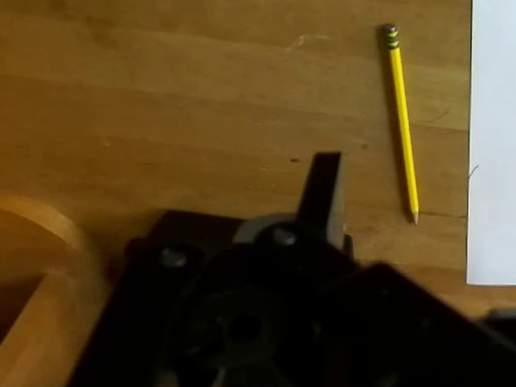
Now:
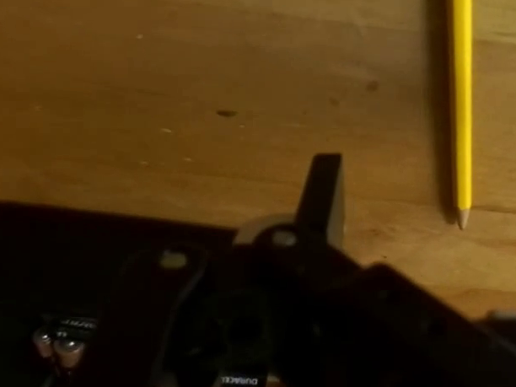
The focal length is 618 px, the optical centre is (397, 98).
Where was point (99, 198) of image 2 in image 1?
[223, 207]
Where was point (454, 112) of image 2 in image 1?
[404, 158]
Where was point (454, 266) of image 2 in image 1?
[415, 250]
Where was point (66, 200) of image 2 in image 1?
[206, 209]
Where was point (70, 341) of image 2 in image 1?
hidden
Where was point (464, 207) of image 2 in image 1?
[415, 211]
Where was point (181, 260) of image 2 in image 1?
on the gripper
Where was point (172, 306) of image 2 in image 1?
on the gripper
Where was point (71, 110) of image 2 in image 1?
[219, 159]
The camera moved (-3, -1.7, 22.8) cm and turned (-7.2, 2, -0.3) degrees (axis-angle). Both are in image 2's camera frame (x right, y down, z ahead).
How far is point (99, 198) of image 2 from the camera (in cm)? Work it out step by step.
Match in image 1: (223, 207)
Lens distortion: small
Corrected for the turn = (223, 207) rotated by (7.2, -2, 0.3) degrees = (202, 128)
Shift in x = 202 - 99 = 103 px
Pixels from centre = 202 - 397 = -195 px
Depth = (focal length * move right - pixels from centre * move ahead) / shift = (618 * (-3) - (-195) * 22.8) / 103 = (-1854 - (-4446)) / 103 = 2592 / 103 = 25.2 cm
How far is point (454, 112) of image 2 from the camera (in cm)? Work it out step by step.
Match in image 1: (404, 158)
Lens distortion: small
Corrected for the turn = (404, 158) rotated by (7.2, -2, 0.3) degrees = (382, 80)
Shift in x = 382 - 454 = -72 px
Pixels from centre = 382 - 397 = -15 px
Depth = (focal length * move right - pixels from centre * move ahead) / shift = (618 * (-3) - (-15) * 22.8) / (-72) = (-1854 - (-342)) / (-72) = -1512 / (-72) = 21.0 cm
